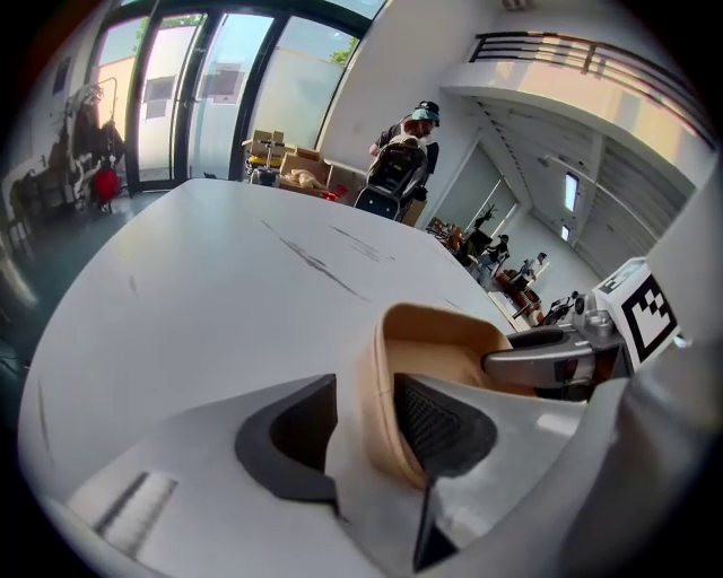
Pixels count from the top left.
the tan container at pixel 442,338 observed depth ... 5.7in.
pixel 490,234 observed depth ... 162.5in.
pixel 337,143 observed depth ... 63.3in.
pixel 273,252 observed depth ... 7.1in.
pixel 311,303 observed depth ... 6.1in.
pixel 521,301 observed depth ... 144.1in.
